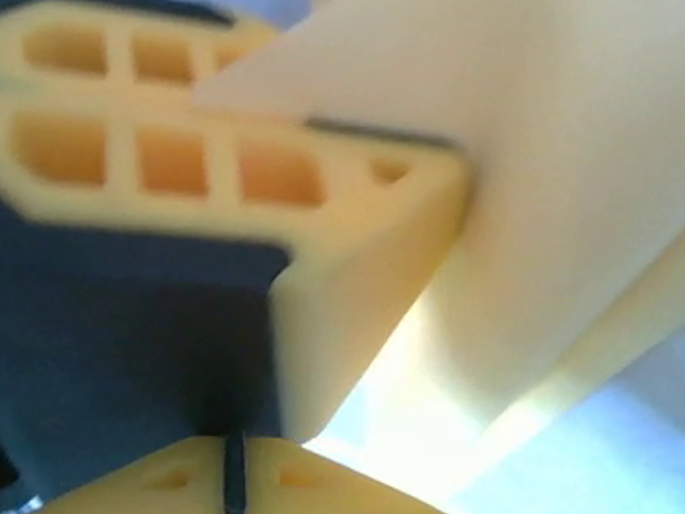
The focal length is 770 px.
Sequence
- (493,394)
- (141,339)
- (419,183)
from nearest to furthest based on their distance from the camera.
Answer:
1. (141,339)
2. (419,183)
3. (493,394)

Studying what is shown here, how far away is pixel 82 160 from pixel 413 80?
43 millimetres

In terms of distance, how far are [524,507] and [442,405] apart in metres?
0.018

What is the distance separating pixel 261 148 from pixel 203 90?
1.0 cm

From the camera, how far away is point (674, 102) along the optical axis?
8.7cm

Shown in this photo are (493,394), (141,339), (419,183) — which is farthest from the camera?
(493,394)

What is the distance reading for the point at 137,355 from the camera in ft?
0.245

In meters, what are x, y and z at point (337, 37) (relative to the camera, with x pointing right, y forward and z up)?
(-0.001, 0.093, 0.027)

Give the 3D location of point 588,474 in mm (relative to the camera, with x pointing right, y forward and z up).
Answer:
(32, 111, -29)

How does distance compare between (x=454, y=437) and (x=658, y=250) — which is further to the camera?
(x=454, y=437)

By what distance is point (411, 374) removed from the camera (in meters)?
0.127

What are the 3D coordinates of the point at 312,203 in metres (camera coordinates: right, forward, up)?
(-0.004, 0.090, 0.006)

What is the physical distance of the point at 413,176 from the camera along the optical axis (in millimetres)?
94

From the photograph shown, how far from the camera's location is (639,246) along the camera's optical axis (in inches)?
3.76

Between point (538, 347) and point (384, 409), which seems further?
point (384, 409)

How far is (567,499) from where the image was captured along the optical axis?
114 millimetres

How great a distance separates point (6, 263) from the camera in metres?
0.063

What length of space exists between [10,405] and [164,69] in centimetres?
4.5

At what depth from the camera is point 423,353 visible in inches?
4.87

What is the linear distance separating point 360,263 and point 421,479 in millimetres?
63

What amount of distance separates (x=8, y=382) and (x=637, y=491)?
79mm

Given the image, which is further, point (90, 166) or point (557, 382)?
point (557, 382)

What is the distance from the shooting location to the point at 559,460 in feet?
0.371
